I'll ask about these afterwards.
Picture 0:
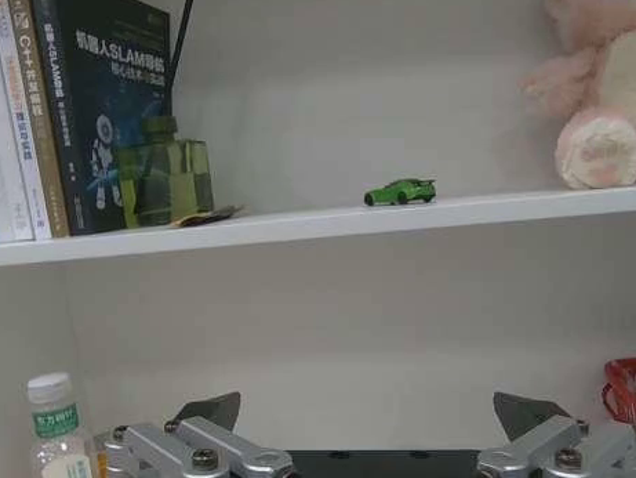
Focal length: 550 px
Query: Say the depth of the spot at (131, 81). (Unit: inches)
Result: About 25.1 inches
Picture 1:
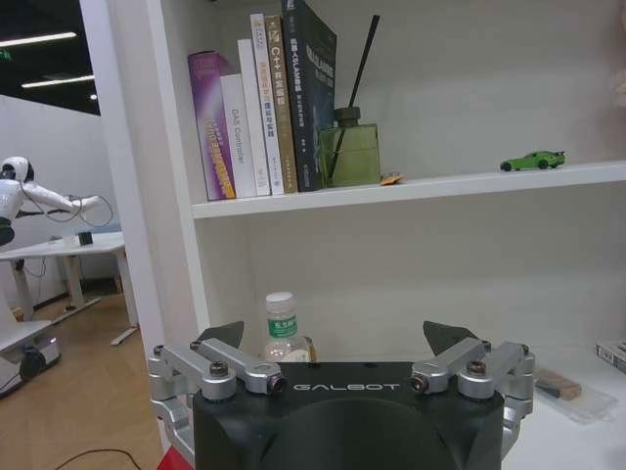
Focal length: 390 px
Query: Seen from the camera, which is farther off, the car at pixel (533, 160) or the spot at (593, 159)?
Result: The spot at (593, 159)
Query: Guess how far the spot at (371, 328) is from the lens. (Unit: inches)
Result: About 29.7 inches
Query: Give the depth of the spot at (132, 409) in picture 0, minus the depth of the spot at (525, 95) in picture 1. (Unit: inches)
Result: 4.6 inches
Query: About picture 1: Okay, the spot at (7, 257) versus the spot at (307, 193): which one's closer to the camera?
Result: The spot at (307, 193)
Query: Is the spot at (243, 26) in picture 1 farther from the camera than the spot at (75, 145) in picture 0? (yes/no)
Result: Yes
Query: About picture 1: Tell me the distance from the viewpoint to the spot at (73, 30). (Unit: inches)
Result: About 203.2 inches
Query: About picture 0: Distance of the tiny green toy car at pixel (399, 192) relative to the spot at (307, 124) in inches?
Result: About 8.5 inches
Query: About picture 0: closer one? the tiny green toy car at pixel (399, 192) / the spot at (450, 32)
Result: The tiny green toy car at pixel (399, 192)
